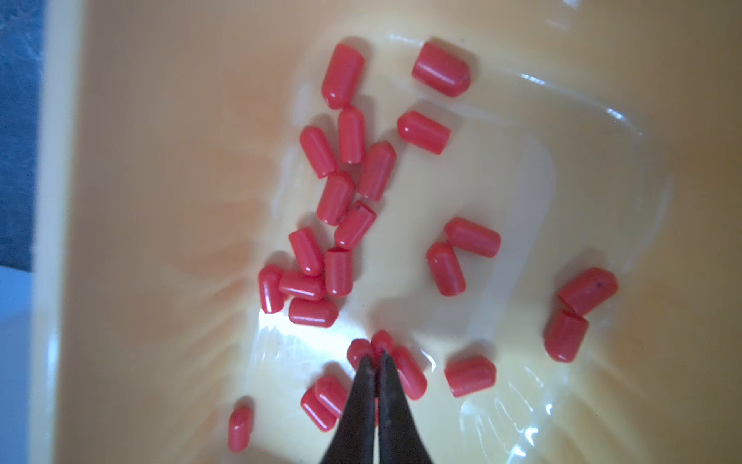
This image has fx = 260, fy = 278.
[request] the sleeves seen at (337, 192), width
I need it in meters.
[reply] 0.011 m, roughly.
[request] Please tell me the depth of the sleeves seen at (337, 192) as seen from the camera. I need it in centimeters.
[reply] Depth: 9.7 cm.
